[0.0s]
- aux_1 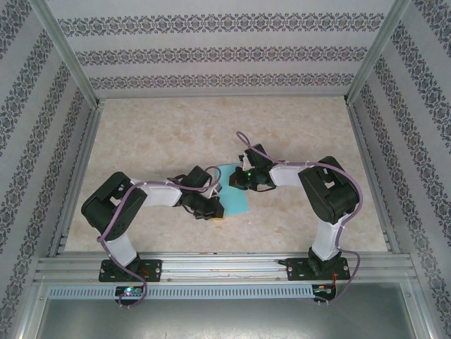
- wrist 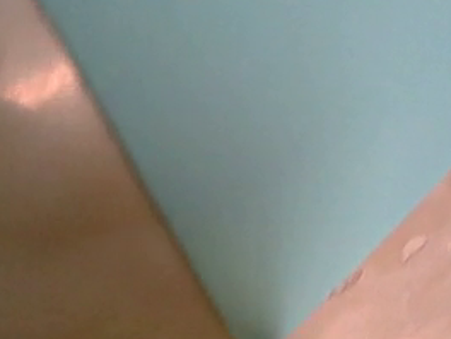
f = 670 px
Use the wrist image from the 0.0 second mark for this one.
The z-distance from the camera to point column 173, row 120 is 6.5 centimeters.
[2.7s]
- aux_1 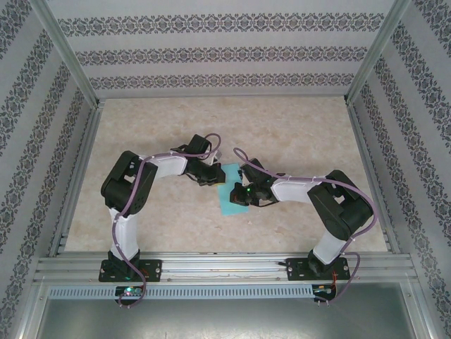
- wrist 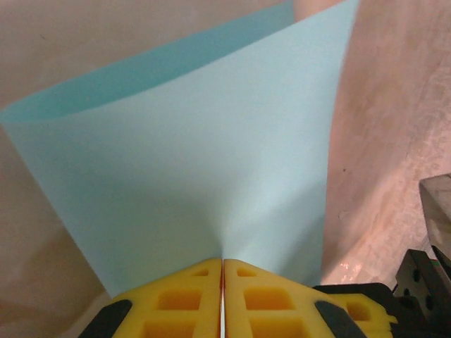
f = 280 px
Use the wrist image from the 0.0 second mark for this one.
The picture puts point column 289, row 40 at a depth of 7.1 centimeters.
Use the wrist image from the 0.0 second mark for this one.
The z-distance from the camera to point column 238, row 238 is 7.9 centimeters.
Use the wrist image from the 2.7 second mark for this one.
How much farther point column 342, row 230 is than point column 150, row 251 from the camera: 10.6 centimeters.
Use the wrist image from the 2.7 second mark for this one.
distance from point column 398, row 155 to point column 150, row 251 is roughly 22.4 centimeters
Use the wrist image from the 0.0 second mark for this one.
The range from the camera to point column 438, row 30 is 8.8 centimeters.
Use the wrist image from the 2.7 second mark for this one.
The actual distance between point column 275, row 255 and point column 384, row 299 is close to 5.8 centimeters.
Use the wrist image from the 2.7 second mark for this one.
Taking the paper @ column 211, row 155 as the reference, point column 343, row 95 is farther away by 5.2 centimeters.
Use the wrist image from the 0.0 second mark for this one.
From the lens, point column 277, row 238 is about 8.4 centimeters away.
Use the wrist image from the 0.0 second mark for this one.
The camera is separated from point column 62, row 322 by 6.7 centimeters.
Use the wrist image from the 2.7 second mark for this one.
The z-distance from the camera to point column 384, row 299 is 13.2 centimeters.
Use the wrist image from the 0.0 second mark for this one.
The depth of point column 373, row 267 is 10.3 centimeters.
